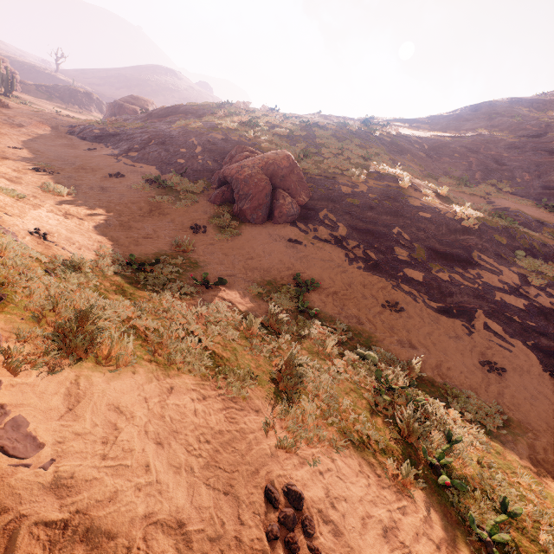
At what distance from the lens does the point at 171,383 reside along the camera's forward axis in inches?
135

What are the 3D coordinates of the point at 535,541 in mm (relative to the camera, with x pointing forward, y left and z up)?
(3408, -3179, -3254)

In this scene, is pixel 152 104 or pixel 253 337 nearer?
pixel 253 337

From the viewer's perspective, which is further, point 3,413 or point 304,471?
point 304,471

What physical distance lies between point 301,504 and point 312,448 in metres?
0.78

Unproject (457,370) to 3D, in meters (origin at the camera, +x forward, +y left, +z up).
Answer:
(6.61, -4.31, -2.22)

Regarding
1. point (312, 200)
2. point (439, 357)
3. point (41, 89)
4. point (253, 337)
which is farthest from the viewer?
point (41, 89)

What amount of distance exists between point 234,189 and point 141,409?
9830mm

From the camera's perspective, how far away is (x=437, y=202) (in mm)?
12414

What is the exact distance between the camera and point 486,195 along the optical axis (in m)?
16.5

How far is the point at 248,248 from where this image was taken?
9.36 metres

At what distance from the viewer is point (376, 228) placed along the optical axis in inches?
444

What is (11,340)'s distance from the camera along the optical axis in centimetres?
273

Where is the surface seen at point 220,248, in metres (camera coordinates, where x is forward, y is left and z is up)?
(8.90, 1.82, 0.93)

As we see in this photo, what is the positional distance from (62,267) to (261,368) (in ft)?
12.0

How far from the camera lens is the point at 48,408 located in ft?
7.98

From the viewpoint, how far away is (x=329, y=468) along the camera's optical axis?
3.35 m

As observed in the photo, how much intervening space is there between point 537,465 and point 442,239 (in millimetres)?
8155

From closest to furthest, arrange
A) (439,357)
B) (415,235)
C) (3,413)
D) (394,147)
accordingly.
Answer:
(3,413) → (439,357) → (415,235) → (394,147)

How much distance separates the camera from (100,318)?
346 cm

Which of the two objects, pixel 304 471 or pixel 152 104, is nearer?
pixel 304 471

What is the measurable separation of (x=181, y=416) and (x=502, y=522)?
14.0 feet

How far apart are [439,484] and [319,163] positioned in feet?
50.5
